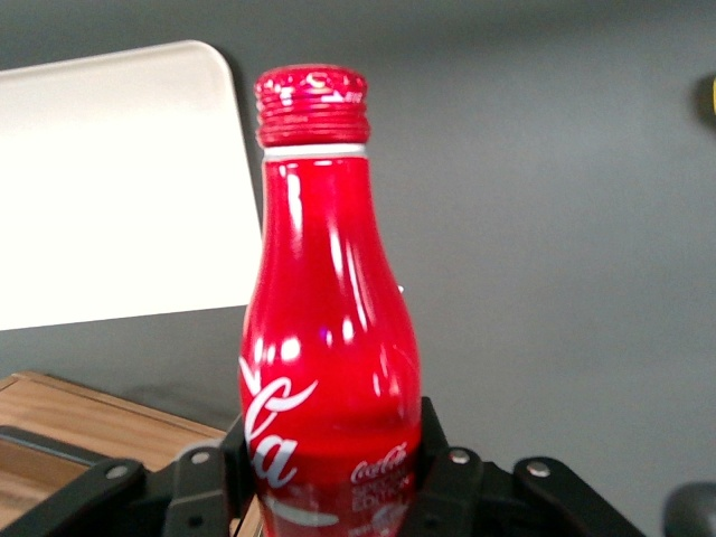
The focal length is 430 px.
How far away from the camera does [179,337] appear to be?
50.1 cm

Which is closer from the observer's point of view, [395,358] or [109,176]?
[395,358]

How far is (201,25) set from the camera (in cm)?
41.6

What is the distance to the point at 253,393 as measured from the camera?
4.25 inches

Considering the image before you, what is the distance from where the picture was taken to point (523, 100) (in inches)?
16.36

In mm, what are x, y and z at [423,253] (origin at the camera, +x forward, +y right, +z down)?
(458, 64, -17)

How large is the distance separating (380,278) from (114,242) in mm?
463

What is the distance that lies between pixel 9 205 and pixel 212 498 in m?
0.541

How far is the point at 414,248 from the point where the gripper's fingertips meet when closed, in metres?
0.318

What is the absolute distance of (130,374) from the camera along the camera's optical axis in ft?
1.702

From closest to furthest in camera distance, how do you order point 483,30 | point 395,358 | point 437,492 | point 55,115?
point 437,492
point 395,358
point 483,30
point 55,115

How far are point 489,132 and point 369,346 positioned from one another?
376mm

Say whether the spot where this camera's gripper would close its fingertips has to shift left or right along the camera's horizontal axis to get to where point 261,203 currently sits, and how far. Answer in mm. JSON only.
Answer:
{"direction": "left", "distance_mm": 98}

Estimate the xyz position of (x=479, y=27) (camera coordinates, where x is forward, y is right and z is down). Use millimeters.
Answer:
(403, 109, -228)

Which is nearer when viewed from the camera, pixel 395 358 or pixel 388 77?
pixel 395 358

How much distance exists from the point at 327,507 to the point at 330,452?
0.016 meters

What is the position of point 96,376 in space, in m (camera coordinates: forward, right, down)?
(0.522, -0.326, 0.131)

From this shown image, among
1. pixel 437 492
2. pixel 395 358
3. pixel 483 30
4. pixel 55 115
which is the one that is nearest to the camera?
pixel 437 492

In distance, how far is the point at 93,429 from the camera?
47.1 cm

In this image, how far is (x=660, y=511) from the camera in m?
0.520

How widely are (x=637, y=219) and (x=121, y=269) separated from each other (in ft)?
1.827

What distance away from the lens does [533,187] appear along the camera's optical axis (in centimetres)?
43.5

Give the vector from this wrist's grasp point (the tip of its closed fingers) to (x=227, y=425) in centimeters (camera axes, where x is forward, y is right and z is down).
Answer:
(37.3, -15.7, 14.0)

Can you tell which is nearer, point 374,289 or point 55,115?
point 374,289

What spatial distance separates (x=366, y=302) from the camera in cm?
10.5

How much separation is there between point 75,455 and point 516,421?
1.516ft

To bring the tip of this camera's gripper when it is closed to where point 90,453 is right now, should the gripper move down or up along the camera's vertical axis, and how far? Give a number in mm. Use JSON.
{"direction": "down", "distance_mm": 125}
